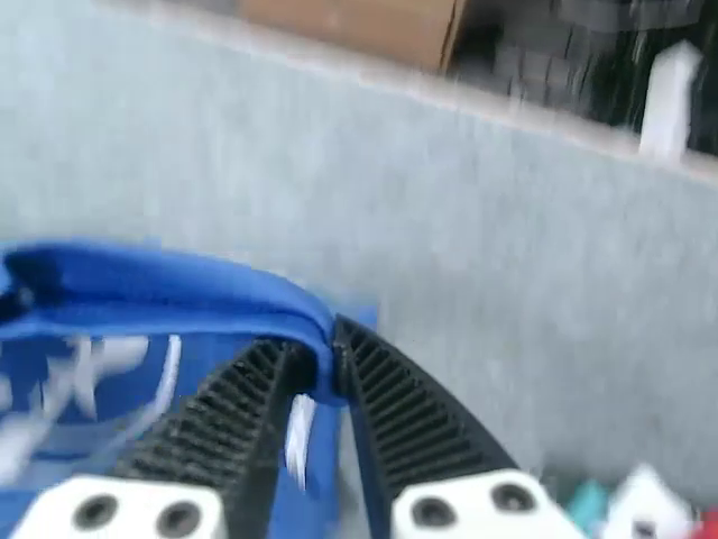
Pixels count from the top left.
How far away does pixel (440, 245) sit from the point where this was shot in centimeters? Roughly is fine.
Around 30 cm

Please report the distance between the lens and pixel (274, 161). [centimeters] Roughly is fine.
Around 32 cm

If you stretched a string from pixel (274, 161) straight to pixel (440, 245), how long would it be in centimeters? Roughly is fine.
Around 12 cm

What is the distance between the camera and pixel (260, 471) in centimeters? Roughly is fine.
Around 9 cm

